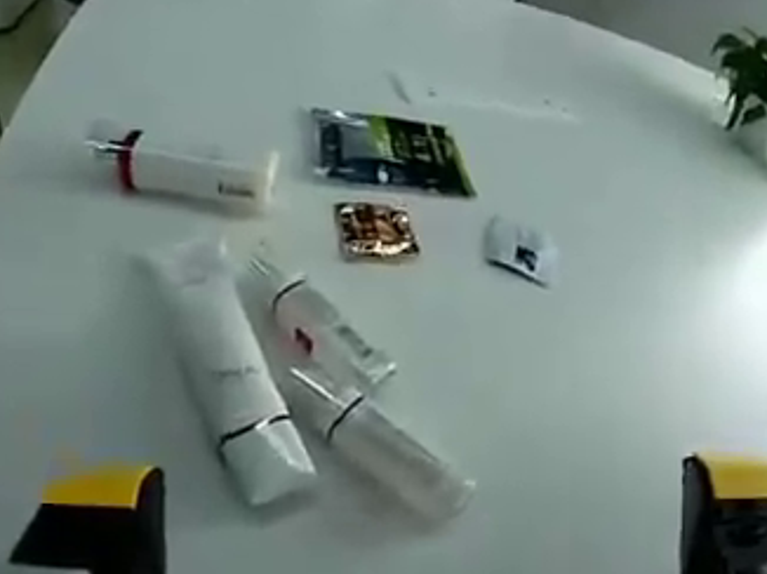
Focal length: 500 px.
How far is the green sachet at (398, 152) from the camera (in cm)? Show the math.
True span ≈ 14.8 cm
Edge pixels: (317, 141), (461, 162)
Span in pixels = √((461 − 317)² + (162 − 141)²) = 146 px
Depth = focal length × true span ÷ span in pixels = 500 × 14.8 ÷ 146 = 50.7 cm
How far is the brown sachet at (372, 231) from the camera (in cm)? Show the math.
True span ≈ 6.3 cm
Edge pixels: (337, 231), (412, 231)
Span in pixels = 412 − 337 = 75 px
Depth = focal length × true span ÷ span in pixels = 500 × 6.3 ÷ 75 = 42.0 cm
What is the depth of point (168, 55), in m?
0.50
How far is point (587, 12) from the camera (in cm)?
310.4
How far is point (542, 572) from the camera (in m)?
0.24
